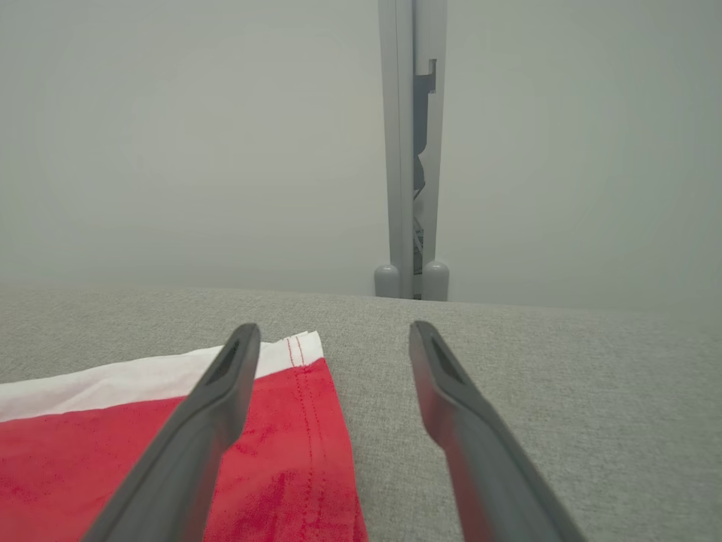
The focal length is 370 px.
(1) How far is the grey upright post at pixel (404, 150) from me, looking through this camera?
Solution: Around 502 millimeters.
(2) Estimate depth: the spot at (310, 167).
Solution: Around 529 millimeters.
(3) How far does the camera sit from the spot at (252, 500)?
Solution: Around 136 millimeters.
